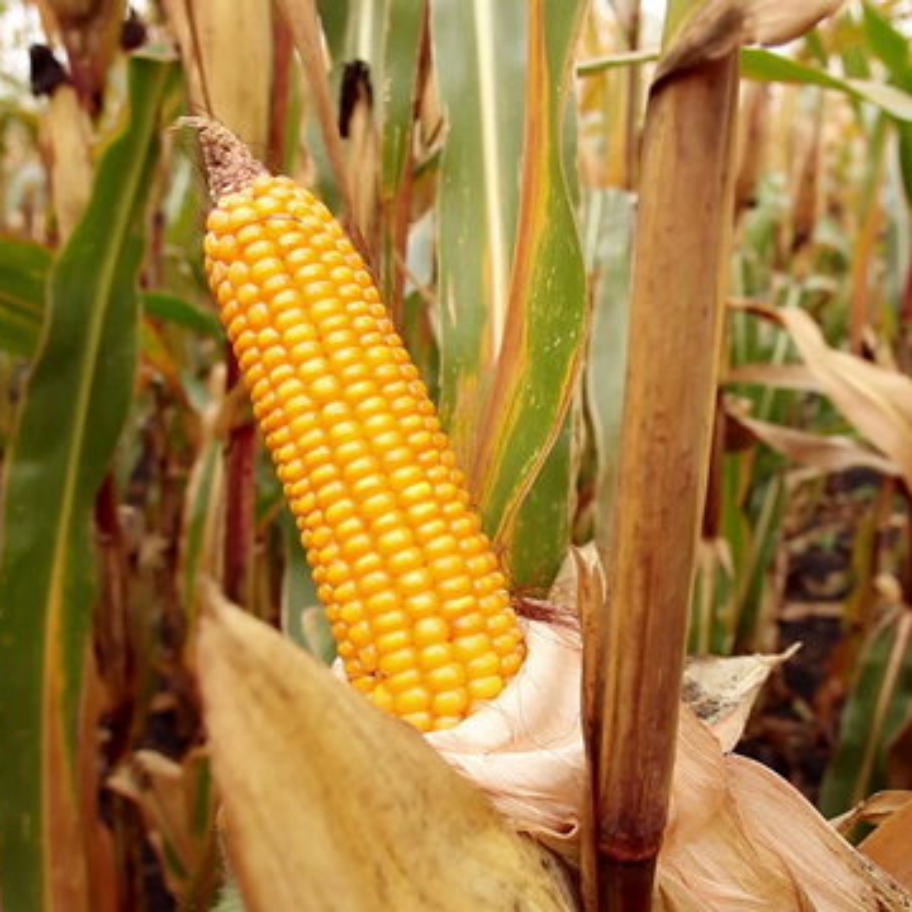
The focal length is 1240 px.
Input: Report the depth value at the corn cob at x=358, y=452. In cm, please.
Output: 36 centimeters.
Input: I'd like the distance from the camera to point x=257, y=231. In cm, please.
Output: 37 centimeters.
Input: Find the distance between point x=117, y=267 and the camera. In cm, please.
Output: 55 centimeters.
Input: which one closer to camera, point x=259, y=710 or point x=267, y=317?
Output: Point x=259, y=710.
